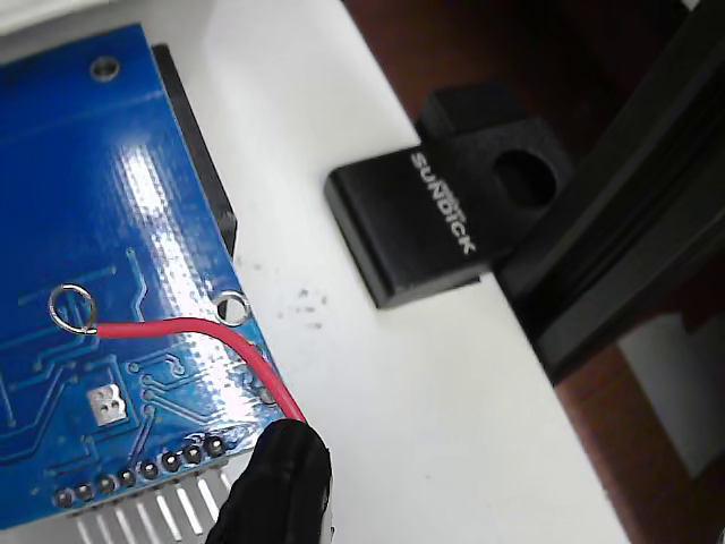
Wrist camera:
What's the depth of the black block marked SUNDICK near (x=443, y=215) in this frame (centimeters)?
Looking through the camera, the black block marked SUNDICK near (x=443, y=215) is about 26.5 cm away.
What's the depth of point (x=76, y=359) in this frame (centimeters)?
Looking through the camera, point (x=76, y=359) is about 15.4 cm away.
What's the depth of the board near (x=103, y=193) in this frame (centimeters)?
Looking through the camera, the board near (x=103, y=193) is about 17.3 cm away.
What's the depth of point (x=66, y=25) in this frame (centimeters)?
Looking through the camera, point (x=66, y=25) is about 19.0 cm away.
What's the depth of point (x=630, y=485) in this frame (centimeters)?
Looking through the camera, point (x=630, y=485) is about 51.9 cm away.
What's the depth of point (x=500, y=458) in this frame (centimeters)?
Looking through the camera, point (x=500, y=458) is about 24.8 cm away.
